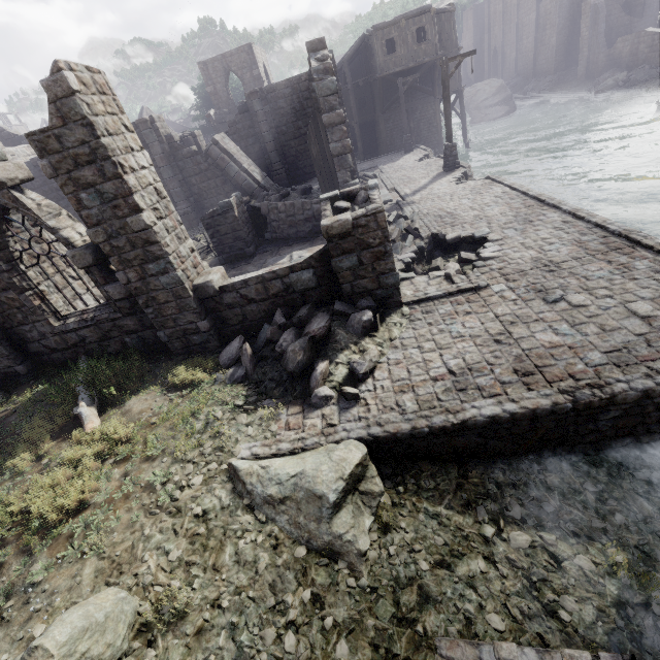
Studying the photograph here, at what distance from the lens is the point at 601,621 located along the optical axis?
3.65 m

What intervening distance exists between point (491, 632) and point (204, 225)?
40.7ft

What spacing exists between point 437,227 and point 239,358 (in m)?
7.93

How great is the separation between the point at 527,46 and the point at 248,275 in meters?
59.5

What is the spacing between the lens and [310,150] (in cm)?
1577

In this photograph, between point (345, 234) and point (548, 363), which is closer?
point (548, 363)

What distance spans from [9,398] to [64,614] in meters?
7.72

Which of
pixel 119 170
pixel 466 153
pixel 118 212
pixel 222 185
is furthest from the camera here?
pixel 466 153

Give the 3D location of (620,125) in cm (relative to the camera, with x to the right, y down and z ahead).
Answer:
(2106, -1485, 2394)

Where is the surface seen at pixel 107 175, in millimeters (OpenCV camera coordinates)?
(-4225, -2931, 6273)

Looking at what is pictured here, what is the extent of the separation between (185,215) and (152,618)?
2059 cm

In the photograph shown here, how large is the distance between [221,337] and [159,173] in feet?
52.2

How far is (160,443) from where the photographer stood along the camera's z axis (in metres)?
5.91

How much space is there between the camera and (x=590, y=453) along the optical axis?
5219mm

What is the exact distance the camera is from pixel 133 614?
364 centimetres

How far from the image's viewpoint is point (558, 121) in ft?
98.6

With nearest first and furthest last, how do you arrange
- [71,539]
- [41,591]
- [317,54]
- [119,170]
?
[41,591] → [71,539] → [119,170] → [317,54]

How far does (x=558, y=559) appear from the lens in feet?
13.6

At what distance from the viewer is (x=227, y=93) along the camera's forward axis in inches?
1368

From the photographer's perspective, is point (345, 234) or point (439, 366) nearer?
point (439, 366)

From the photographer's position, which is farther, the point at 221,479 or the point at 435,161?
the point at 435,161

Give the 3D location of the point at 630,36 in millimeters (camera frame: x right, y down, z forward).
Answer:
(28097, -27422, 30844)

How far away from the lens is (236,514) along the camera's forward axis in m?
4.59
